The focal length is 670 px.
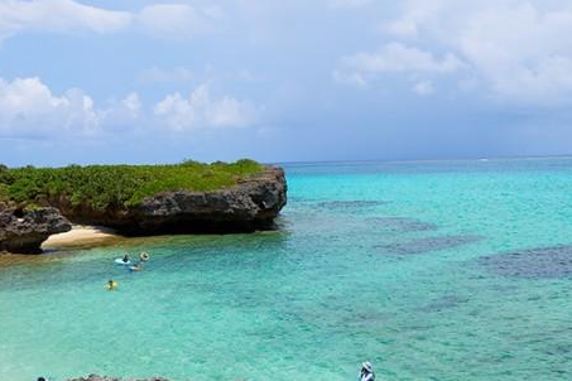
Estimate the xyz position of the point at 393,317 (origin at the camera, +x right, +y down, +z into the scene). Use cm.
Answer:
(434, 506, 2700)

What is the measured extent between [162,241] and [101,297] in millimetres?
18609

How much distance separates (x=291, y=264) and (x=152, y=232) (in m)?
19.0

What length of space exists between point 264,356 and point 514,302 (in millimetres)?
11666

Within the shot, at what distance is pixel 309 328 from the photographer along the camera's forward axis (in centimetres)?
2614

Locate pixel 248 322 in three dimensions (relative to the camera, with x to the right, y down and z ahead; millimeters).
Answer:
(-1484, 5300, 27534)

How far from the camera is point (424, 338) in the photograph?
932 inches

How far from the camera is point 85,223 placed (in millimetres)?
59291

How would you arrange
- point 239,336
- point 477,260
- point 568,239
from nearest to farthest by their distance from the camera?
point 239,336 < point 477,260 < point 568,239

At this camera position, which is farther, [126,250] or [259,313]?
[126,250]

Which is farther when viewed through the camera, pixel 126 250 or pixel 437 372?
pixel 126 250

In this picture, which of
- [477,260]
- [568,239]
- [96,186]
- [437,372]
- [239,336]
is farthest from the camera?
[96,186]

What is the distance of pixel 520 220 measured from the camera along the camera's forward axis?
60174 millimetres

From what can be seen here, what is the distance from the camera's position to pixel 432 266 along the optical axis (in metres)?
37.6

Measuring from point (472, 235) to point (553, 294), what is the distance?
69.5 ft

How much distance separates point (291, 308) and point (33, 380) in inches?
448

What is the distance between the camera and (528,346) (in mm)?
21963

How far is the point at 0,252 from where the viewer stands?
46708 millimetres

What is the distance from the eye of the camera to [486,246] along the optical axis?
44181mm

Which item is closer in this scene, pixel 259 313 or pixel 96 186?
pixel 259 313

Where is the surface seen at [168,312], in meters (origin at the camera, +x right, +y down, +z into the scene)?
(-5.08, 5.28, 29.89)

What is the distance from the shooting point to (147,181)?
56.2 meters

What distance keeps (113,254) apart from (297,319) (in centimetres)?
2257
